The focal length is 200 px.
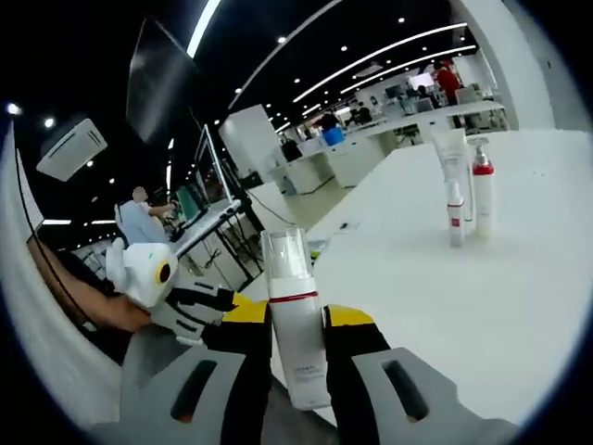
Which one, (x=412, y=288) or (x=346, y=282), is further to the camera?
(x=346, y=282)

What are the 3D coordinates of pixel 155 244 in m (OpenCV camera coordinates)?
(-0.151, 0.027, 0.166)

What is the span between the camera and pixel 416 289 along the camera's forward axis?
23.6 centimetres

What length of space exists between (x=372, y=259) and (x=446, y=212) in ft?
0.654

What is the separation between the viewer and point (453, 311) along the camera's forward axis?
16.8 centimetres

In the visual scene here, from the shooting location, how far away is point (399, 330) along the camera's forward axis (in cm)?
19.6

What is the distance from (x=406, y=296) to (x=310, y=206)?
2925 millimetres

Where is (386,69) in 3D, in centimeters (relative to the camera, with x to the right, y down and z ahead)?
(247.7, -418.1, 386.4)

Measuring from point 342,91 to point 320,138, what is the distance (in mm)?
2941

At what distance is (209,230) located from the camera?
479mm

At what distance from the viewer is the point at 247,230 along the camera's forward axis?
2.109m

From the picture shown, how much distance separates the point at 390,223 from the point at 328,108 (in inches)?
221.64

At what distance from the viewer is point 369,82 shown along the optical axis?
14.309 feet

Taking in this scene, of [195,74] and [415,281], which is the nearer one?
[415,281]

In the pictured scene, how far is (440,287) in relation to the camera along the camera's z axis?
8.32 inches

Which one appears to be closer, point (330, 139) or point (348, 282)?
point (348, 282)

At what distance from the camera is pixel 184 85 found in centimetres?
224.9

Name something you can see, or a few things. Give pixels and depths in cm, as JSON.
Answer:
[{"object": "white bottle", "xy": [296, 324], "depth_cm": 9.4}]
